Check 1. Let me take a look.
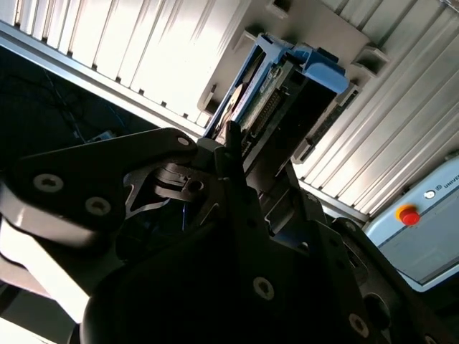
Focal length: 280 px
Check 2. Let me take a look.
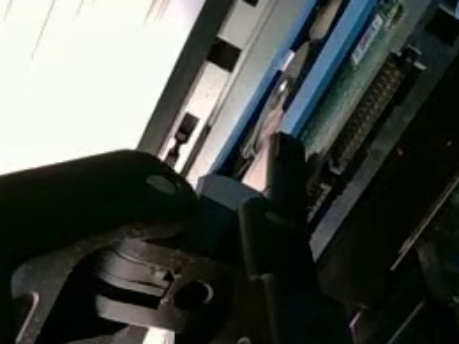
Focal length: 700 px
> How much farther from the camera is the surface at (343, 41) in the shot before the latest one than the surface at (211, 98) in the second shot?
10.4 centimeters
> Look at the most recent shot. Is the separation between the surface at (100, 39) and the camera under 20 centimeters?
no
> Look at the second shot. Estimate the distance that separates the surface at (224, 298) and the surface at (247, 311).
1.4 centimeters
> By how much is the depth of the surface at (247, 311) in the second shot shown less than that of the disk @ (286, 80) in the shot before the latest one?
2.7 centimeters
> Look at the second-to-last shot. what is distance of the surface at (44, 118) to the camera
136.5 centimeters
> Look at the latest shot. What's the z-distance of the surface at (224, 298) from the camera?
11.2 centimeters
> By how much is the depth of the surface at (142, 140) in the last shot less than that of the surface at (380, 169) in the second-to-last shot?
20.3 centimeters
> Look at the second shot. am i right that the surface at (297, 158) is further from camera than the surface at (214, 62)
no
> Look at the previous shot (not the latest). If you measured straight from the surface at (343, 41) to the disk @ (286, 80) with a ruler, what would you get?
34.2 centimeters
